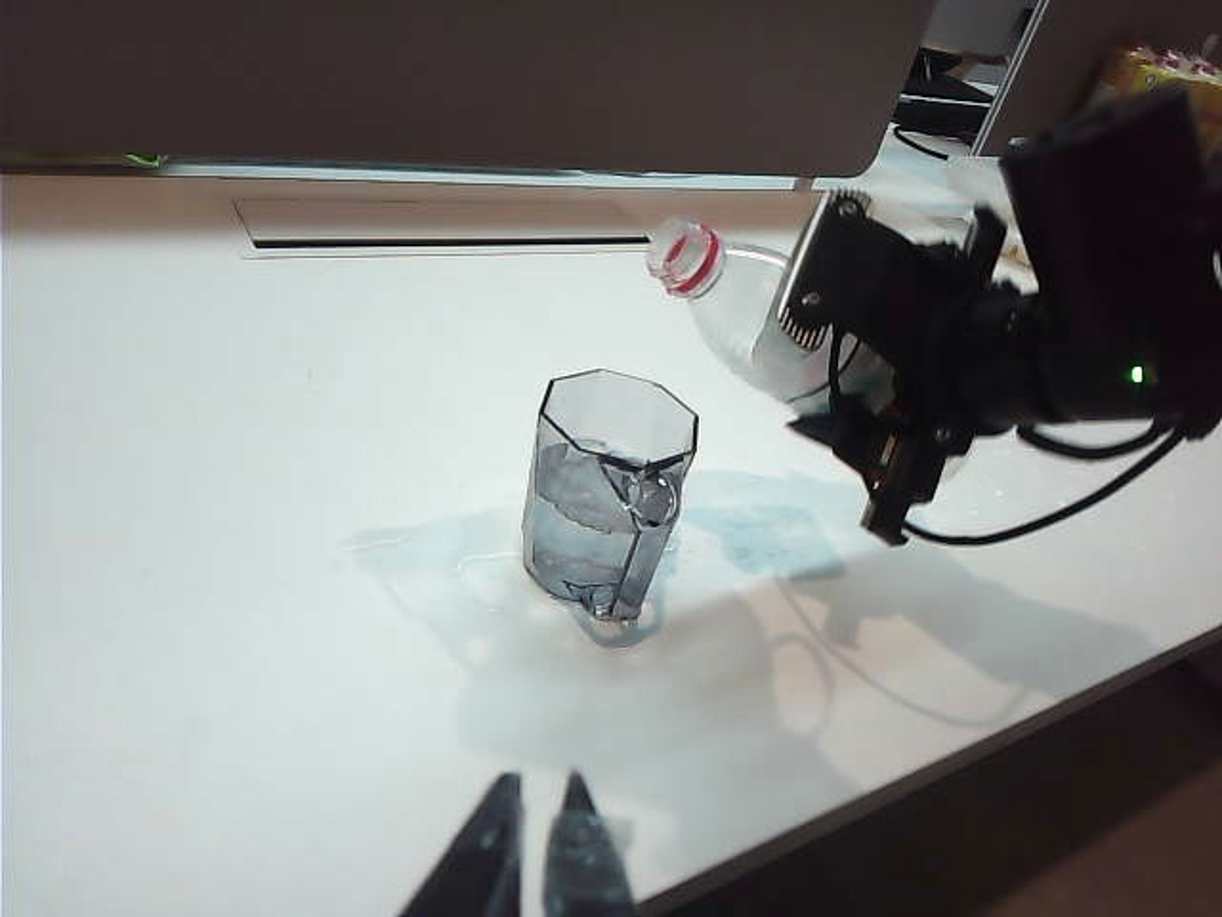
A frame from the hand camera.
width across the mug @ (608,488)	3.0 inches
the mug @ (608,488) longest dimension	4.9 inches
the mug @ (608,488) distance to camera	15.8 inches
estimated depth of the bottle @ (736,316)	16.3 inches
